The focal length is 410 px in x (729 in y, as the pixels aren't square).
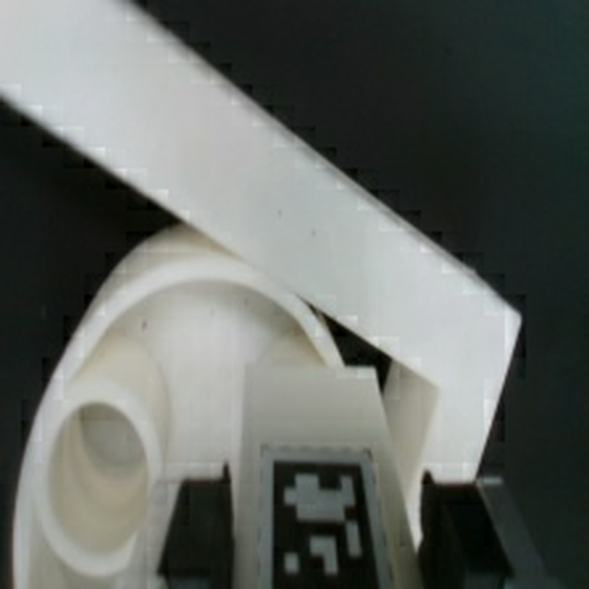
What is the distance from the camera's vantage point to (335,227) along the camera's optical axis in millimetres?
111

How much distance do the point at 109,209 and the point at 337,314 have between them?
7.3cm

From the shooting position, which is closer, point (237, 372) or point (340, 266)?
point (340, 266)

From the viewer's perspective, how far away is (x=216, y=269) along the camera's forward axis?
0.109 metres

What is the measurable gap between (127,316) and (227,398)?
0.112ft

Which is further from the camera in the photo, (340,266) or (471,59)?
(471,59)

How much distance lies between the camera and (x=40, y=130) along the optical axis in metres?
0.122

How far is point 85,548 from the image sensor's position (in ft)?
0.338

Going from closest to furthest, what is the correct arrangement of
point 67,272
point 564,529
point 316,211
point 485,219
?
1. point 316,211
2. point 67,272
3. point 485,219
4. point 564,529

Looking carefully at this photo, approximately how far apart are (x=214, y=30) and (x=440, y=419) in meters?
0.096

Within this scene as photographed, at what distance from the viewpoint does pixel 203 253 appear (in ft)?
0.361

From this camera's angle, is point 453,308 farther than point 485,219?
No

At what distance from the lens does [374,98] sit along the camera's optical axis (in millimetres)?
136

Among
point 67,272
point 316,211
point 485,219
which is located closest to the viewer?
point 316,211

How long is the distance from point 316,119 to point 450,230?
0.178 feet

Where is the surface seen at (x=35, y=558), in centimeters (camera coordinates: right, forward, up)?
(-6.3, 10.0, -3.6)

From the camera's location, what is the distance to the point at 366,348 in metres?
0.151

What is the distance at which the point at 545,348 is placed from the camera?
0.165 m

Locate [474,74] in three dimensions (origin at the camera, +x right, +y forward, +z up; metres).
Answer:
(0.059, 0.141, 0.041)

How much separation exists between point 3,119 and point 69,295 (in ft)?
0.110

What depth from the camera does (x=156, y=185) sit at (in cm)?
10.1

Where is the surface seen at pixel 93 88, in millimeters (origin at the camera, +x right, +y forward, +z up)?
(-47, 95, 26)

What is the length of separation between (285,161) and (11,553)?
0.409ft
